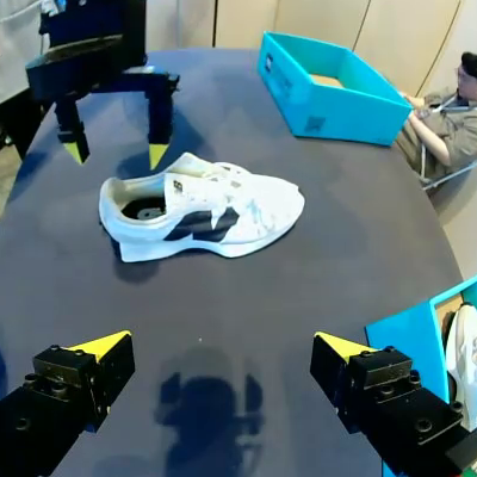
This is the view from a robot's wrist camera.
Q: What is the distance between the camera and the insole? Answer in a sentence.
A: The insole sits about 13.5 in away.
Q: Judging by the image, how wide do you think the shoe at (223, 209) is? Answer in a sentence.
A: I'd estimate 4.8 in.
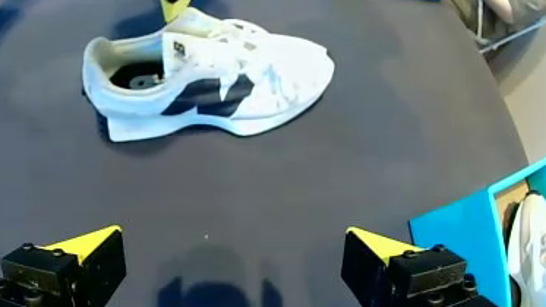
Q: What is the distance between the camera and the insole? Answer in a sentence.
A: The insole sits about 13.4 in away.
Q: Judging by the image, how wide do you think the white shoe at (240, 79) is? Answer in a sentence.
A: I'd estimate 4.8 in.
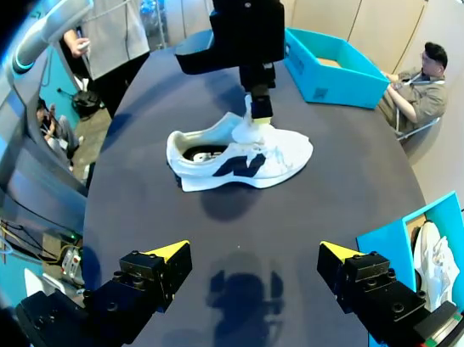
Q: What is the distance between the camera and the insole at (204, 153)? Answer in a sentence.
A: The insole at (204, 153) sits about 13.5 in away.
